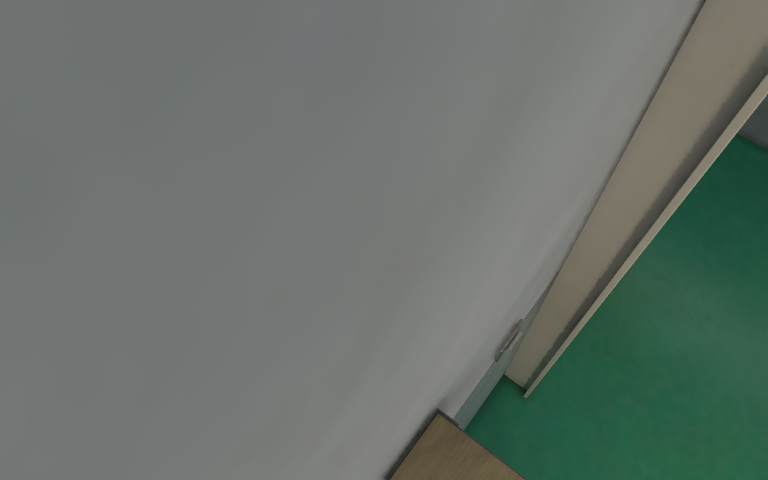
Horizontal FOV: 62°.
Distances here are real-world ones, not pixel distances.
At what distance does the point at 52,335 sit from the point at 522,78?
240 millimetres

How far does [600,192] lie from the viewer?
47.09 inches

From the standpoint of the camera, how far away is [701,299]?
2.593 metres

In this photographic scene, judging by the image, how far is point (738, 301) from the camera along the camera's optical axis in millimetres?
2582

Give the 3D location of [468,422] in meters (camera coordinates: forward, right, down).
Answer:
(2.342, 0.311, 0.672)

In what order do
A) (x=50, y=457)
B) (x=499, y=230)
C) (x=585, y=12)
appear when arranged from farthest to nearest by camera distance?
(x=499, y=230), (x=585, y=12), (x=50, y=457)

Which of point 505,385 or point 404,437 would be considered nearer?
point 404,437

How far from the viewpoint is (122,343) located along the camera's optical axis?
14.8cm

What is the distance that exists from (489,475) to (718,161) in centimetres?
251.6

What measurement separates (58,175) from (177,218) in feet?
0.116

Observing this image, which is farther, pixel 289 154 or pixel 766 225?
pixel 766 225

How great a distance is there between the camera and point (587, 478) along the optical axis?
2326 mm

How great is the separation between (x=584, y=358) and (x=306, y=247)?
2.492 meters

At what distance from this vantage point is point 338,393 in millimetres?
358

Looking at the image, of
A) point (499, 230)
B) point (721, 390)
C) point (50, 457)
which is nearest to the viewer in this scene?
point (50, 457)

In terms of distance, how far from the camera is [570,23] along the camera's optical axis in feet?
1.043

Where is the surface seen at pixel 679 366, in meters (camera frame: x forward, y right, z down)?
(2.482, 1.153, 0.494)

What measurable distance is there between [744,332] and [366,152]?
108.77 inches

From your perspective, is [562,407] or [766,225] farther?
[766,225]

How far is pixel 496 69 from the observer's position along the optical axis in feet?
0.860

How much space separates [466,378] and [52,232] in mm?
1011

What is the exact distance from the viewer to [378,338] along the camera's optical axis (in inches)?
14.28

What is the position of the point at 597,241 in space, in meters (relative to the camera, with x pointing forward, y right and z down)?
(1.321, 0.443, 0.003)
